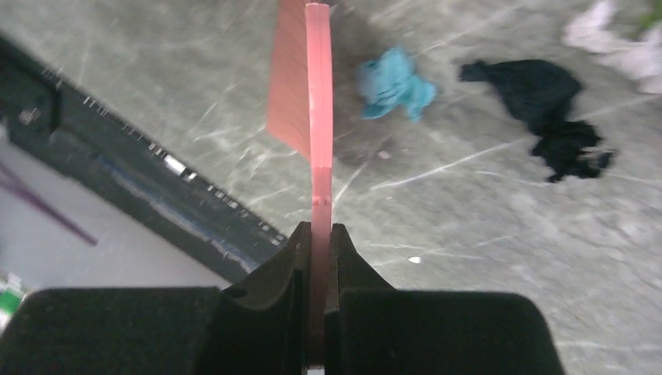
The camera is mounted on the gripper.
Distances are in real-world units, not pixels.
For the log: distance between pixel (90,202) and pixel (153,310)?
428 mm
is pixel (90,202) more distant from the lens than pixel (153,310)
yes
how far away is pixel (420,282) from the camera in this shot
310 mm
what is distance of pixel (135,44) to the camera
245 mm
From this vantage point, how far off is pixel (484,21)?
179 mm
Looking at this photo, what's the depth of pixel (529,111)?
188 mm
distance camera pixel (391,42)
198 mm
